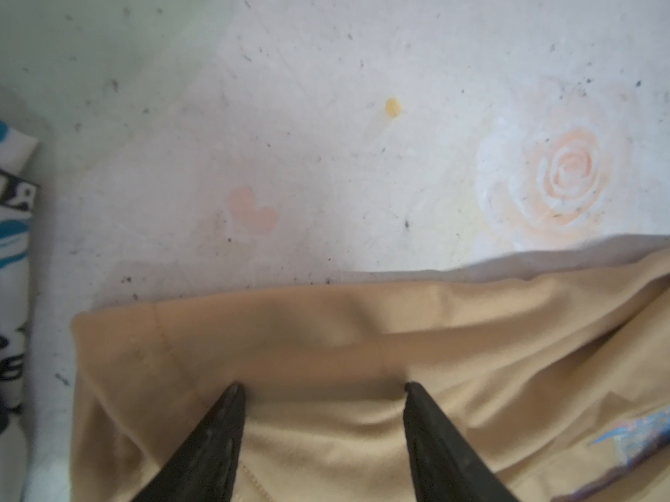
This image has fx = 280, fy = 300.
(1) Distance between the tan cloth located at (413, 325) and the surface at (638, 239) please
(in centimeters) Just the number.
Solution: 12.5
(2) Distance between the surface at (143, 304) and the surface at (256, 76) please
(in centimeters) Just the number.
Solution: 7.4
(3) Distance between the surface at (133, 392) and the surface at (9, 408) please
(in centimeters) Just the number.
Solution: 2.8
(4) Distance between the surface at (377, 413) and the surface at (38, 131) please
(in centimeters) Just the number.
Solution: 13.4
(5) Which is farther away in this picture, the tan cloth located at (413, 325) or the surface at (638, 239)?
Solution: surface at (638, 239)
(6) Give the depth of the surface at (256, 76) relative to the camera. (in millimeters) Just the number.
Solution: 85
